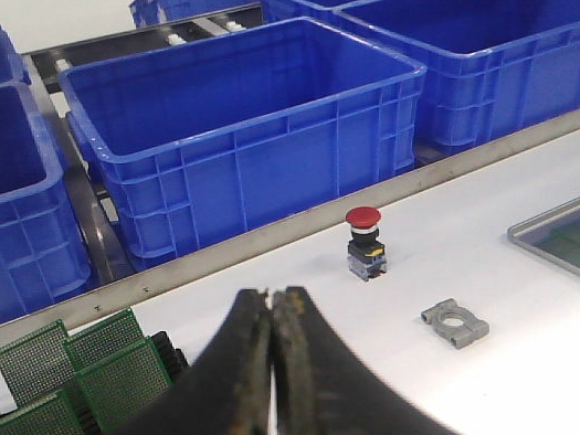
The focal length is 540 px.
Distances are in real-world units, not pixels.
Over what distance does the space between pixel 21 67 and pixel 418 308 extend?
67.8cm

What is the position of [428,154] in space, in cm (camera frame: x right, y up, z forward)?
(20.4, 9.4, 81.1)

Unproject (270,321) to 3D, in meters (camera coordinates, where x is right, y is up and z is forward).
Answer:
(-0.004, -0.022, 0.116)

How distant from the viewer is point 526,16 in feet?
3.556

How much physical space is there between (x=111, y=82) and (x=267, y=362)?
785 millimetres

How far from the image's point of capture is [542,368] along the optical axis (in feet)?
1.572

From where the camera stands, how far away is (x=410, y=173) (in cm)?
77.0

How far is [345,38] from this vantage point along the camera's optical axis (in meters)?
0.831

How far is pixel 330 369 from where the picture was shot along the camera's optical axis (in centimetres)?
8.4

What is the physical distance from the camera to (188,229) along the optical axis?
643 mm

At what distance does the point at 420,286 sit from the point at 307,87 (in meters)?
0.495

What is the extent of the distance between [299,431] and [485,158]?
0.812 m

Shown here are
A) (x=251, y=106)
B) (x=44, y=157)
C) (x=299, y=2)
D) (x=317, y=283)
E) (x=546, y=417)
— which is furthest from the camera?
(x=299, y=2)

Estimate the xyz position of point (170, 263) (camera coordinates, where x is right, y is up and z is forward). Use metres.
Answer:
(-0.142, -0.054, 0.641)

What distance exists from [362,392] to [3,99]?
800 millimetres

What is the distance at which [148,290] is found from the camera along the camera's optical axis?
0.643 metres

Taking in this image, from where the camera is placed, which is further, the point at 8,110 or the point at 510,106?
the point at 510,106

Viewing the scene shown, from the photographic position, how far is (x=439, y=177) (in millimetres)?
800

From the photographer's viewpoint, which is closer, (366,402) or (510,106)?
(366,402)

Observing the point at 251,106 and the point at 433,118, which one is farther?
the point at 251,106

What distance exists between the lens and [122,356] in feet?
1.351

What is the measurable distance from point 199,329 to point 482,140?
0.514m

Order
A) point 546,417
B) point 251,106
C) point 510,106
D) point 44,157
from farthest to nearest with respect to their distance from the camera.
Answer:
1. point 251,106
2. point 510,106
3. point 44,157
4. point 546,417
